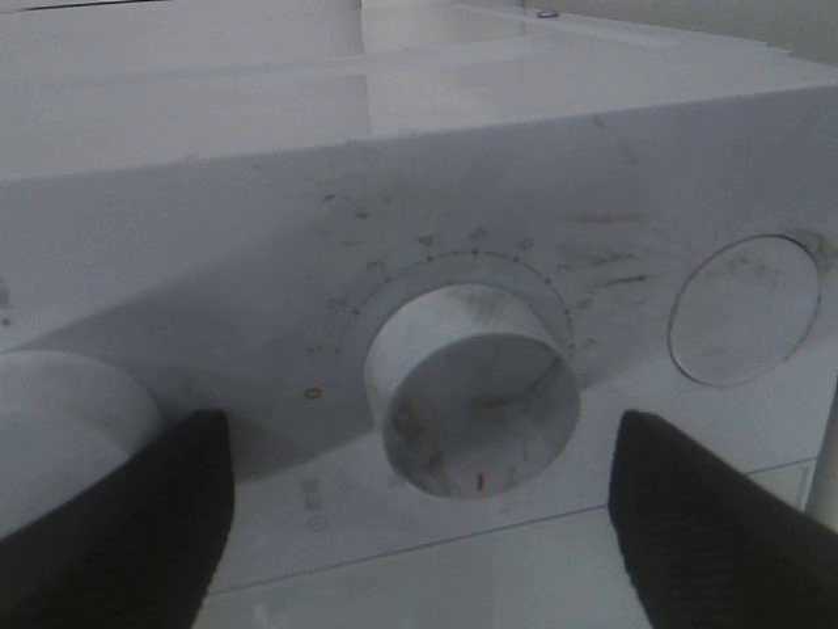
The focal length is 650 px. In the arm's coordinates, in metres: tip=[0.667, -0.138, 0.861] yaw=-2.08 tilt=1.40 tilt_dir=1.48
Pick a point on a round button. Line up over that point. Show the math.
Round button: at (746, 308)
Spot straight below the gripper: (437, 456)
Error right in the picture ≈ -0.018 m (measured parallel to the ground, though from here the point appears right of the landing spot)
Error up in the picture ≈ 0.007 m
Picture right, in the arm's axes = (cos(yaw), sin(yaw)) = (cos(-2.08), sin(-2.08)) = (-0.487, -0.873)
Picture up, in the arm's axes = (-sin(yaw), cos(yaw)) = (0.873, -0.487)
Move = error right · picture right + error up · picture up = -0.018 · (-0.487, -0.873) + 0.007 · (0.873, -0.487) = (0.015, 0.012) m
Target = tip + move = (0.667, -0.138) + (0.015, 0.012) = (0.682, -0.126) m
Length of the move = √(0.015² + 0.012²) = 0.019 m
Lined up before the move (within 0.02 m)? 0.019 < 0.02, so yes
